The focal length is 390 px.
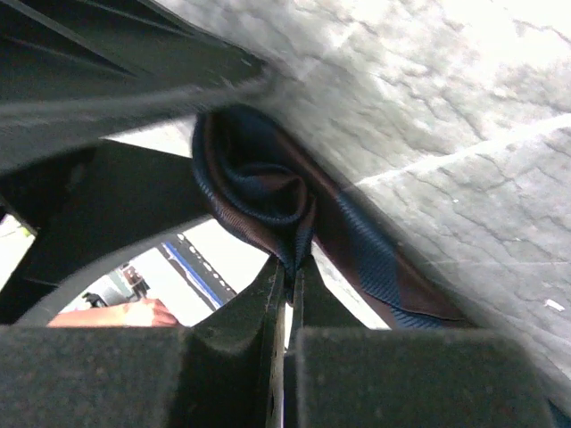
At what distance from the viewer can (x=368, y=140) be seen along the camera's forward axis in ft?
0.38

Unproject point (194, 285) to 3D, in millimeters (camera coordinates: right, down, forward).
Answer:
(-100, 79, 432)

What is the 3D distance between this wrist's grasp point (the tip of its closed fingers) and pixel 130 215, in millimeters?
71

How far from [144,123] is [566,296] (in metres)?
0.12

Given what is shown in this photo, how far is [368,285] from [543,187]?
0.234ft

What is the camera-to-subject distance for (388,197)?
12.3 cm

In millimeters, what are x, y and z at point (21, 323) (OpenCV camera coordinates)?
(-94, 39, 143)

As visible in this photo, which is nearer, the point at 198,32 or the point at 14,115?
the point at 14,115

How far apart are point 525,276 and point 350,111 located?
0.221 ft

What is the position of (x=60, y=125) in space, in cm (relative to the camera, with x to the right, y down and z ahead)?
(-5.3, -2.1, 9.3)

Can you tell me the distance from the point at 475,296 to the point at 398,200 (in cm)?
3.9

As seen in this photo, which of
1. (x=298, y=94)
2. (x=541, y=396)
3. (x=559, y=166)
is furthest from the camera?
(x=298, y=94)

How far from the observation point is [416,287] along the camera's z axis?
5.04 inches

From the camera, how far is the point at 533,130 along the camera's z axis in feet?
0.25

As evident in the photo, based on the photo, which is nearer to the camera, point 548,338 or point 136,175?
point 548,338

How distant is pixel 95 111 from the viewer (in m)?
0.10

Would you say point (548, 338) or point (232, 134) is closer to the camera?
point (548, 338)

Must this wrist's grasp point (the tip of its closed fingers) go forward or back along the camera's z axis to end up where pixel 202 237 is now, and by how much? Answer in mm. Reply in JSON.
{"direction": "forward", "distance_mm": 167}

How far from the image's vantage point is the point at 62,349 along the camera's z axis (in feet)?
0.11

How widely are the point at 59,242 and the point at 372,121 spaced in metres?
0.13

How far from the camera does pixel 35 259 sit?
152 millimetres

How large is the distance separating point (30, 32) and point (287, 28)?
6.6cm

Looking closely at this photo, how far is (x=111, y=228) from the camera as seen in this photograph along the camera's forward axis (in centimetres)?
16.1

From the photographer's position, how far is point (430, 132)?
97mm

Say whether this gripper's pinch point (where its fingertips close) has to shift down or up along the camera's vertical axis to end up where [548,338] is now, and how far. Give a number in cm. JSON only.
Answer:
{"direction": "down", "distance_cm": 1.8}

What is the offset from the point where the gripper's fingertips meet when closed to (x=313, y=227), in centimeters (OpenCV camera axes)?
(0.8, -1.3, 0.0)

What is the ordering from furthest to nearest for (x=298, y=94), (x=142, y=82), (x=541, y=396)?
(x=298, y=94) > (x=142, y=82) > (x=541, y=396)
